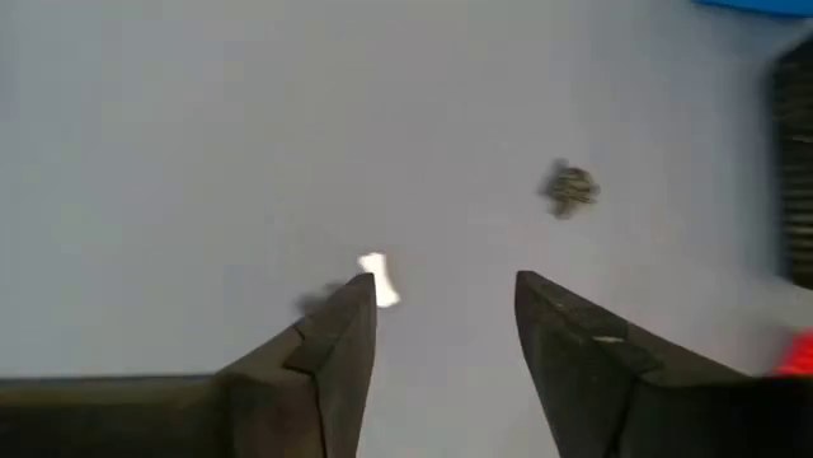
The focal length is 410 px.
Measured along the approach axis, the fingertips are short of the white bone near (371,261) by 8.4cm.
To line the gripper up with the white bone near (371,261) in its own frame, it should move 2.7cm left and 2.8cm down.
